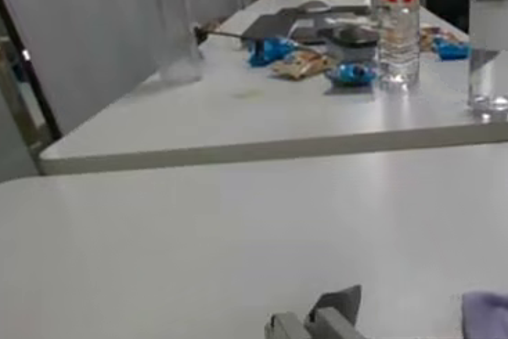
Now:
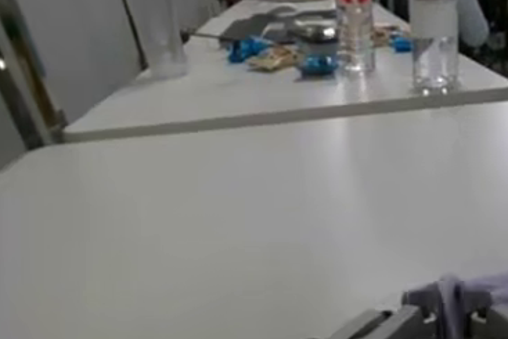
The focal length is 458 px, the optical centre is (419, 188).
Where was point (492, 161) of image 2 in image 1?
out of view
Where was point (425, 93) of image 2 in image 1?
[485, 119]
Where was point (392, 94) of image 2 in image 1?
[442, 119]
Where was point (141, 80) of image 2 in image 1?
[149, 86]
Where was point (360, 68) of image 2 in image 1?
[401, 79]
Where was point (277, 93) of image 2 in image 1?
[304, 109]
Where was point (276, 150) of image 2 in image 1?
[299, 198]
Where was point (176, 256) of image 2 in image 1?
out of view
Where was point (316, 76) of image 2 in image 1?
[349, 88]
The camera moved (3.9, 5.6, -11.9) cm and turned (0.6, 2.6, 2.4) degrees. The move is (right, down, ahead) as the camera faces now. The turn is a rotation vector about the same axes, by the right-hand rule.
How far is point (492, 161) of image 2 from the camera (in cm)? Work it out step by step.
In image 1: out of view, so can't triangulate
Estimated depth: about 43.4 cm
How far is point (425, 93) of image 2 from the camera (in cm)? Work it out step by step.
In image 1: (485, 119)
Lens distortion: small
Corrected for the turn = (485, 119) rotated by (-0.6, -2.6, -2.4) degrees = (461, 122)
Parallax in x = 461 - 425 = 36 px
Pixels from centre = 461 - 419 = 42 px
Depth = (focal length * move right - pixels from centre * move ahead) / parallax = (458 * 3.9 - 42 * (-11.9)) / 36 = (1786.2 - (-499.8)) / 36 = 2286 / 36 = 63.5 cm
